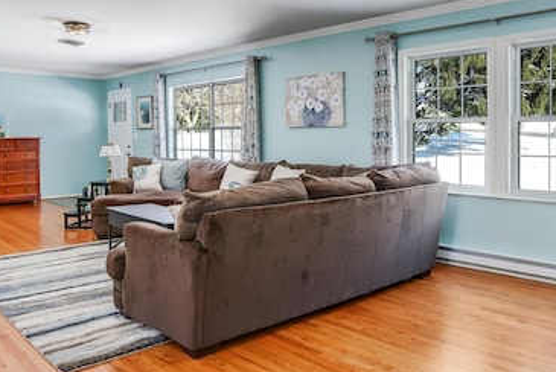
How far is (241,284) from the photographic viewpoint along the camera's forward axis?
2914 mm

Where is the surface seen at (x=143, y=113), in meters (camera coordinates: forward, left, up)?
(8.95, 2.44, 1.33)

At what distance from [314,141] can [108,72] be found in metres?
5.49

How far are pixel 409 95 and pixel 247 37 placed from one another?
2.27 m

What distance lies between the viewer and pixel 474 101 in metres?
4.52

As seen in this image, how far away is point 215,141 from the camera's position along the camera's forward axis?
7.48m

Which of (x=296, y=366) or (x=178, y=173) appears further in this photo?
(x=178, y=173)

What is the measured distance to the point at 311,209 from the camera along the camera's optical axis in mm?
3177

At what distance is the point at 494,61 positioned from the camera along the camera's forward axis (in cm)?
426

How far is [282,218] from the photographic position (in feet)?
9.87

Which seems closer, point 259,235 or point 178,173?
point 259,235

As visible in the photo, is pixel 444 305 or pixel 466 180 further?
pixel 466 180

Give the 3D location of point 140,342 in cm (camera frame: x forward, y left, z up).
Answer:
(304, 81, -92)

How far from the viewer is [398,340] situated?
3053 millimetres

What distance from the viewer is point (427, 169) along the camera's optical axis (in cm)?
435

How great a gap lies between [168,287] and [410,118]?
3.16 metres

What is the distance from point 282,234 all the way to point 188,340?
79 centimetres

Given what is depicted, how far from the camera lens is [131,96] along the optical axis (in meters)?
9.23

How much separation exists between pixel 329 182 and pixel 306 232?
43cm

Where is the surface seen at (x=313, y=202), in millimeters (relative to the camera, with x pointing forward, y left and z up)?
(3196, -229, -96)

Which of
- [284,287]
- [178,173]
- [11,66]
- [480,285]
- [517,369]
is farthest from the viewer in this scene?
[11,66]

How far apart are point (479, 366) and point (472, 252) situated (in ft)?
6.73

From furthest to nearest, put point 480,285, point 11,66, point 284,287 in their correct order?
point 11,66, point 480,285, point 284,287
